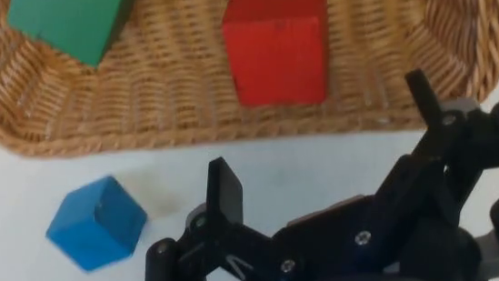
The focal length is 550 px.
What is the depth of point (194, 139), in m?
0.318
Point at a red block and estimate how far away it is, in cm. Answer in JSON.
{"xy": [276, 38], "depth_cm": 27.3}
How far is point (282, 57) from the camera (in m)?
0.280
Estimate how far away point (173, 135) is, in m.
0.320
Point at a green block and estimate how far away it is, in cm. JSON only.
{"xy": [66, 10], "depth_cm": 27.5}
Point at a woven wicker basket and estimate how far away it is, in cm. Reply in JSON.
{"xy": [176, 123], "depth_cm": 32.4}
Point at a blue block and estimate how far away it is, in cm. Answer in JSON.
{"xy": [95, 223], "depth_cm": 40.3}
